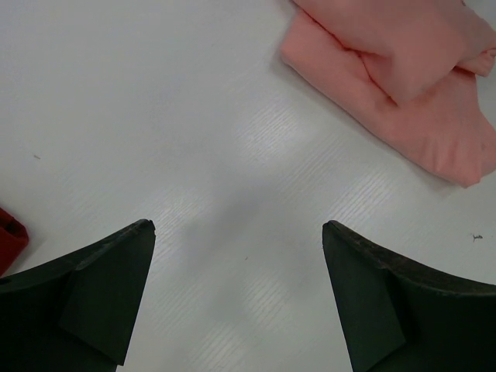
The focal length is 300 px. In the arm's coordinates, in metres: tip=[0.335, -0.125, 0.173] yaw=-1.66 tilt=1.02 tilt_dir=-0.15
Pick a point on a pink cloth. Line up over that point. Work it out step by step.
Pink cloth: at (398, 62)
Going straight down, the gripper lands at: (229, 226)
Gap right in the picture: about 0.154 m
Gap up in the picture: about 0.149 m
Picture right, in the arm's axes = (cos(yaw), sin(yaw)) = (cos(-1.66), sin(-1.66)) = (-0.089, -0.996)
Picture up, in the arm's axes = (-sin(yaw), cos(yaw)) = (0.996, -0.089)
Move = gap right * picture right + gap up * picture up = 0.154 * (-0.089, -0.996) + 0.149 * (0.996, -0.089) = (0.135, -0.167) m
Goal = tip + move = (0.335, -0.125) + (0.135, -0.167) = (0.470, -0.292) m
Length of the move = sqrt(0.135^2 + (-0.167)^2) = 0.215 m
Lined up before moving (within 0.02 m)? 0.215 >= 0.02, so no
